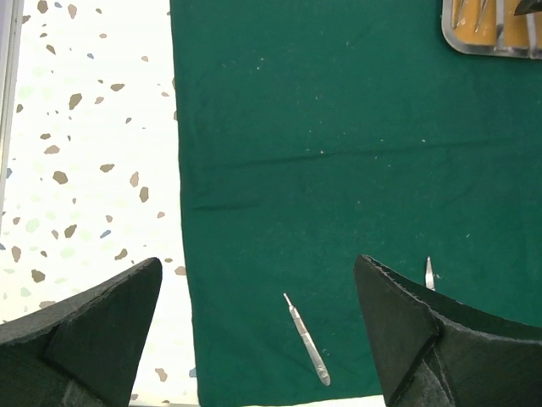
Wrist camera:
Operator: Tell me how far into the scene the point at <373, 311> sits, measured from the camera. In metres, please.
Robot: 0.122m
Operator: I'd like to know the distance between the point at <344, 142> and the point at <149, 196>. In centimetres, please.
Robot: 25.6cm
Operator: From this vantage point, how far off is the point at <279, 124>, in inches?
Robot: 16.5in
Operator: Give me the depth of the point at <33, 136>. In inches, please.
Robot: 16.8in
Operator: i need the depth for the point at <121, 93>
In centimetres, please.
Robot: 42.9cm
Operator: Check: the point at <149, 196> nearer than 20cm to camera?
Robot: no
